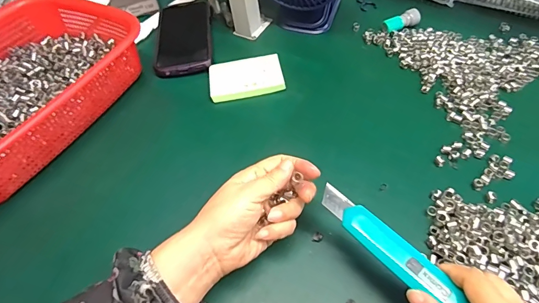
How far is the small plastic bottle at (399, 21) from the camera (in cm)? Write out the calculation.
Edges: (385, 29), (420, 13)
True span: about 6.0 cm
Apparent span = sqrt((420 - 385)^2 + (29 - 13)^2) = 38 px
Focal length: about 370 px
Depth = focal length * true span / apparent span = 370 * 6.0 / 38 = 58.4 cm
